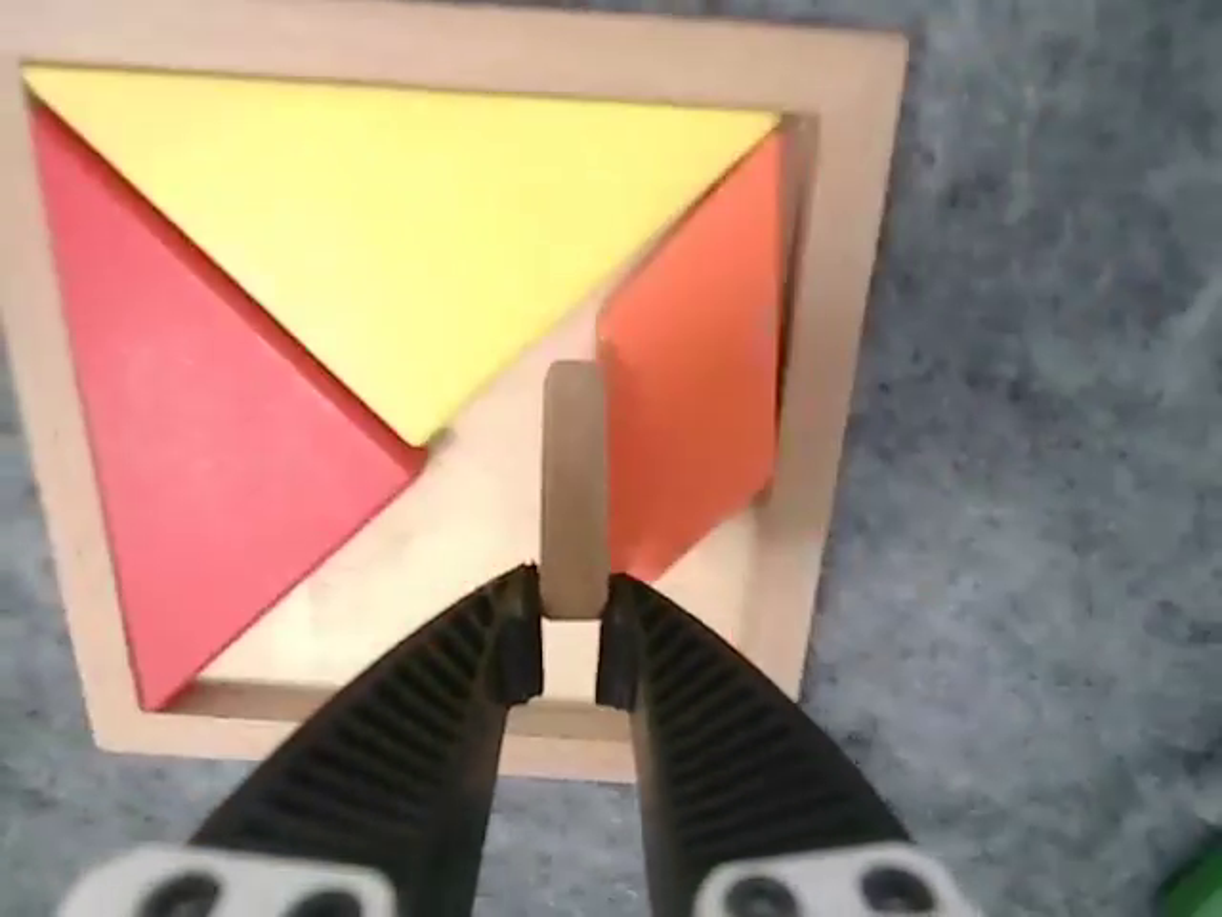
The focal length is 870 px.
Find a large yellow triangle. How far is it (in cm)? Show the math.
Pixel: (400, 209)
Endpoints: (379, 415), (401, 89)
Apparent span = sqrt((401 - 379)^2 + (415 - 89)^2) = 327 px
True span: about 4.5 cm
Depth = focal length * true span / apparent span = 870 * 4.5 / 327 = 12.0 cm
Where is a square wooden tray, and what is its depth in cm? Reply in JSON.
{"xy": [841, 289], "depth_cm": 12.1}
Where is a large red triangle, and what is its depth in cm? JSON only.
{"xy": [193, 421], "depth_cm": 13.1}
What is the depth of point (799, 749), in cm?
9.0
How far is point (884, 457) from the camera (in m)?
0.14
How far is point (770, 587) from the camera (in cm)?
14.3
